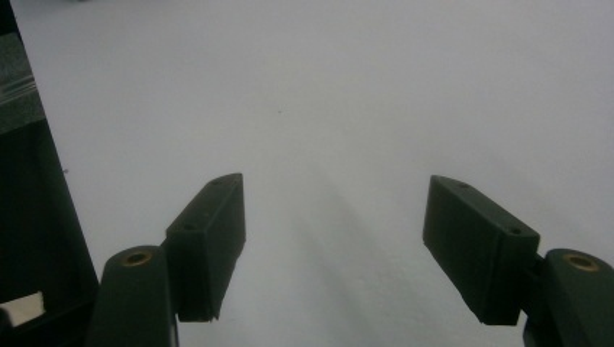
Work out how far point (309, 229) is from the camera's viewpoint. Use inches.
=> 7.1
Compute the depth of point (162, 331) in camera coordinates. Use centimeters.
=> 4.9
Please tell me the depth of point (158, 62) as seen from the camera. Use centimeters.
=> 25.2
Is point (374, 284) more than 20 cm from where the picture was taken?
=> no
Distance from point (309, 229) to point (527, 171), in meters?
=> 0.140
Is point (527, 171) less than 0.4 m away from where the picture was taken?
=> yes
